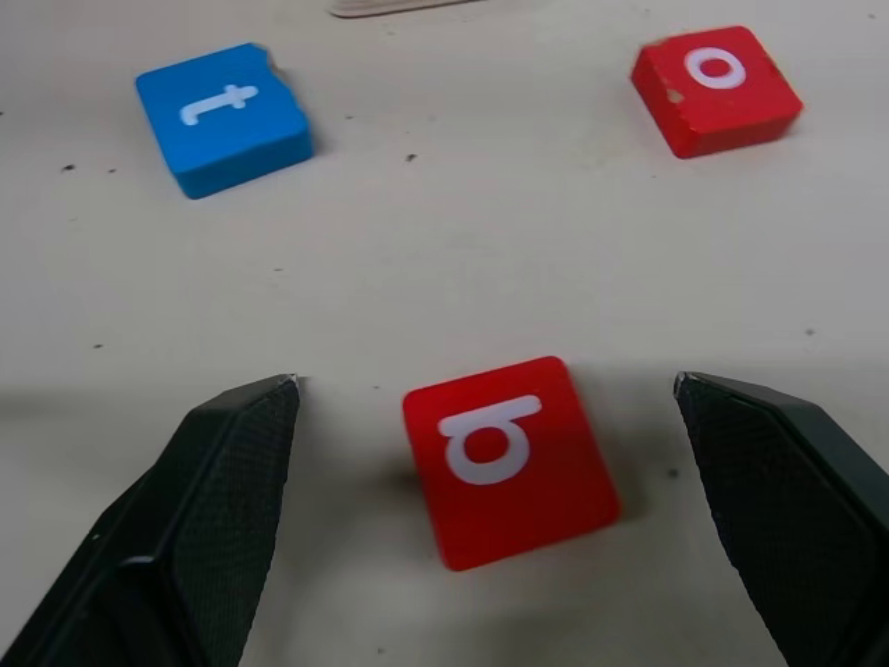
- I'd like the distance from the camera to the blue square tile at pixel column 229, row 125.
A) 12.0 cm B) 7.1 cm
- A
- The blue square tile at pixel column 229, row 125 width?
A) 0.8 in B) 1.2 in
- B
